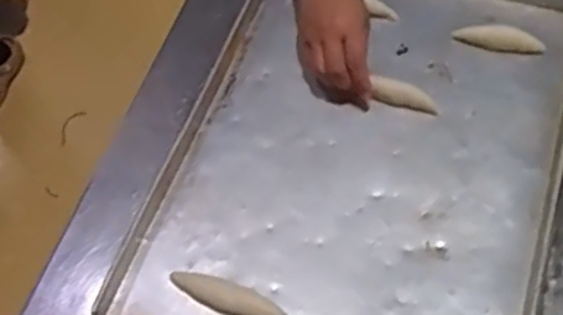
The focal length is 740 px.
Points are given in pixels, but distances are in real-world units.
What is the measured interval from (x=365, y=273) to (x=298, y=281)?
0.212 feet

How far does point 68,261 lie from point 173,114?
18.5cm

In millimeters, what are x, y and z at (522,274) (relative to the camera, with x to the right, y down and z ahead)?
(228, 111, 689)

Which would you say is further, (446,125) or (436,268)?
(446,125)

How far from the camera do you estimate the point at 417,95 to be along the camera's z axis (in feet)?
2.635

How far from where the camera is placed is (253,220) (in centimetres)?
74.4

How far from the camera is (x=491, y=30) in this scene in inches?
33.17

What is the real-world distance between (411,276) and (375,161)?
0.442ft

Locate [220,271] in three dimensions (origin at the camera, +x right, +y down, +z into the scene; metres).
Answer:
(-0.058, 0.110, 0.720)

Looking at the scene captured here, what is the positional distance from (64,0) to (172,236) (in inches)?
64.98

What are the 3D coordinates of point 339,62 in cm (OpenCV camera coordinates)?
(6.1, -9.9, 76.7)

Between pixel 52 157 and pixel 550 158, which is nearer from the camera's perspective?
pixel 550 158

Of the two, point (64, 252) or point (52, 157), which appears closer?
point (64, 252)

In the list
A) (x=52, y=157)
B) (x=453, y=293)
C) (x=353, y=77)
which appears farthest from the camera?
(x=52, y=157)

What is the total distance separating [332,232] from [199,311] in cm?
15.0

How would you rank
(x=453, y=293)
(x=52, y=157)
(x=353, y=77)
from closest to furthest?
(x=453, y=293) → (x=353, y=77) → (x=52, y=157)

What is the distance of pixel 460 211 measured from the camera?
2.416 feet

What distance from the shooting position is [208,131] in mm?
798

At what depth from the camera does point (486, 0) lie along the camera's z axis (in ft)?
2.887

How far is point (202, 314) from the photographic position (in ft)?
2.269

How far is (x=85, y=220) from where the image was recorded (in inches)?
29.74

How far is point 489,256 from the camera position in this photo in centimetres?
70.5

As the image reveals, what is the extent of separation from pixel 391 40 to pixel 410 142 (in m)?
0.139
